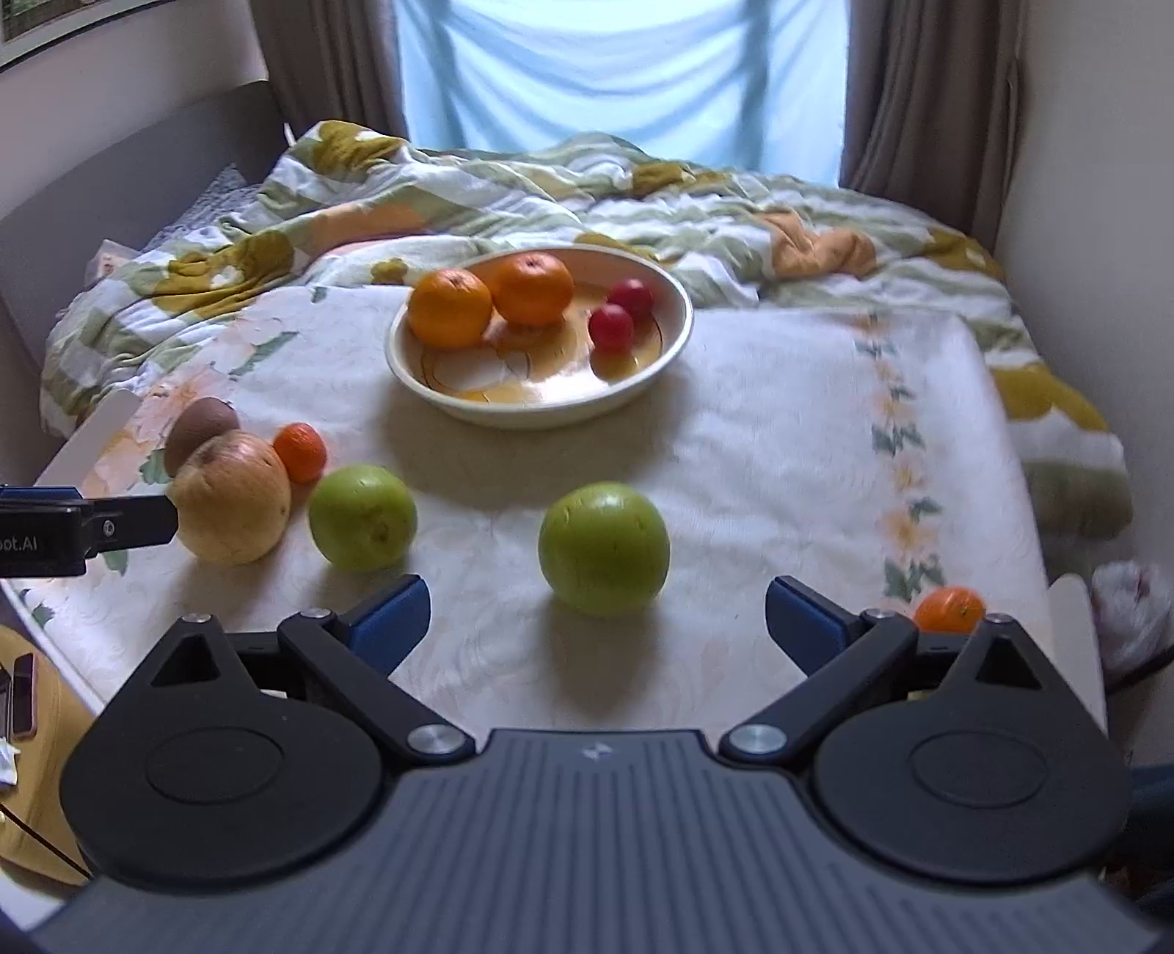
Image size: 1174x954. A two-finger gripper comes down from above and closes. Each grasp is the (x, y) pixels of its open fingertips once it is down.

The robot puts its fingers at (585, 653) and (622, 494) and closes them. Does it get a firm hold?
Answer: Yes

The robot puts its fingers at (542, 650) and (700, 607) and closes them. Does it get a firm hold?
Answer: No

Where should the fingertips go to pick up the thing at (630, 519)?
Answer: [[517, 572], [690, 563]]

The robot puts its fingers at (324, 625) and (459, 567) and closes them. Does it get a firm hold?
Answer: No

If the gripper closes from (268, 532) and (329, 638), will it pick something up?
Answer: No

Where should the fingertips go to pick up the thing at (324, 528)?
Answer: [[310, 569], [423, 492]]

